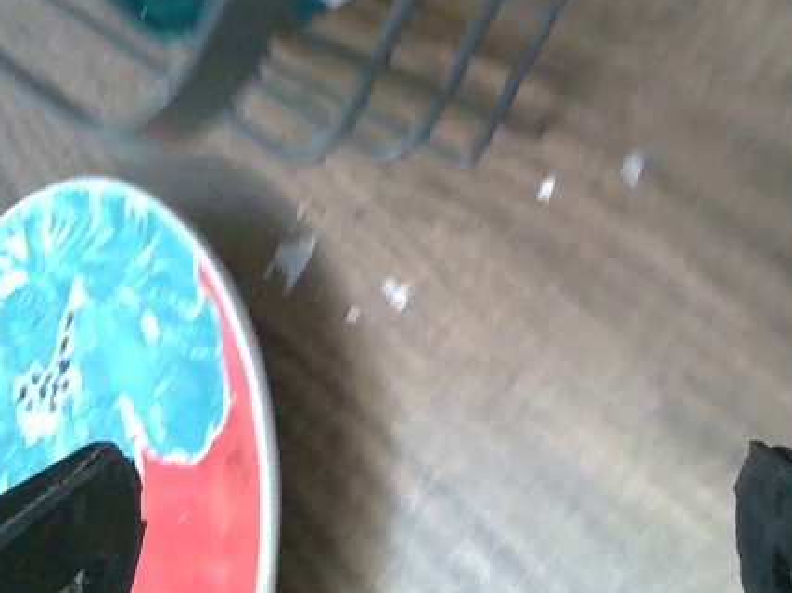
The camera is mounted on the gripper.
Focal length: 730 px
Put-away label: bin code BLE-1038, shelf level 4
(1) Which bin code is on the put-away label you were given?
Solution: The bin code is BLE-1038.
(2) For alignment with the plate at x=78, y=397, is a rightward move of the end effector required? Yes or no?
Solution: No
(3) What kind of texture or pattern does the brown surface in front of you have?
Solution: Streaky wood-like grain
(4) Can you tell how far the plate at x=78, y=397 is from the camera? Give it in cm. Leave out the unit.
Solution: 26.5
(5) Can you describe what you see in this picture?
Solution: I see a round blue and red plate-like item with a pale rim at the left, part of a grey rack with bars at the top, and small whitish scraps scattered on a brown wood-look surface, with dark gripper tips at the edges.
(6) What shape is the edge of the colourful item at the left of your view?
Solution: Curved, like a circle
